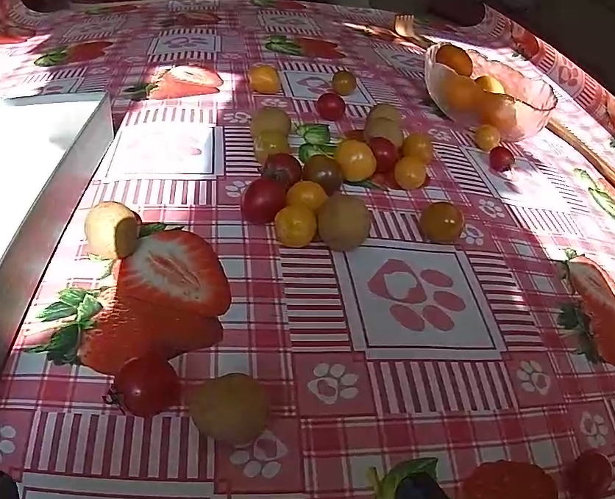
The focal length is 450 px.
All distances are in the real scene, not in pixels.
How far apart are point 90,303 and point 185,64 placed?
0.964 ft

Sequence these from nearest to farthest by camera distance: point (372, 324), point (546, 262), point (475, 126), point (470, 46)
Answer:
point (372, 324) < point (546, 262) < point (475, 126) < point (470, 46)

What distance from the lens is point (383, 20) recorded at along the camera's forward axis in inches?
25.27

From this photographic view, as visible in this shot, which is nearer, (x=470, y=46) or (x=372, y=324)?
(x=372, y=324)

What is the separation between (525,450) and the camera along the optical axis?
0.16m

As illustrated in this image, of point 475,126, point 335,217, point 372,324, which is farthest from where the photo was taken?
point 475,126

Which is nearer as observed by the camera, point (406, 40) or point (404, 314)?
point (404, 314)

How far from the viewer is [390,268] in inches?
8.54

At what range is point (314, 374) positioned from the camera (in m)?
0.17

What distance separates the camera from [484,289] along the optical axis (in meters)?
0.22

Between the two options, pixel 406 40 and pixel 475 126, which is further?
pixel 406 40

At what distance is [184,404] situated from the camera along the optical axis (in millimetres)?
148

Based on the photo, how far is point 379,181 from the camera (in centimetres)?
27.6

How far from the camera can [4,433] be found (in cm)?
12.4

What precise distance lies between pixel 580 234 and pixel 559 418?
0.536 ft

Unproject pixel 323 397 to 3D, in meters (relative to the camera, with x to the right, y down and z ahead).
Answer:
(0.007, 0.053, 0.160)

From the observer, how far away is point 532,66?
0.57 metres

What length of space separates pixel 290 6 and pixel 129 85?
384 mm

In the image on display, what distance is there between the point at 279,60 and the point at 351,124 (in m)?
0.15

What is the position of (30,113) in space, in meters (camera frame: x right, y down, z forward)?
(-0.177, -0.102, 0.256)

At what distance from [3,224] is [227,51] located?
0.31 m

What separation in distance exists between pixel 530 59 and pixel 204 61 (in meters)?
0.47

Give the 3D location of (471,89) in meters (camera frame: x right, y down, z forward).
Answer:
(0.131, -0.128, 0.326)
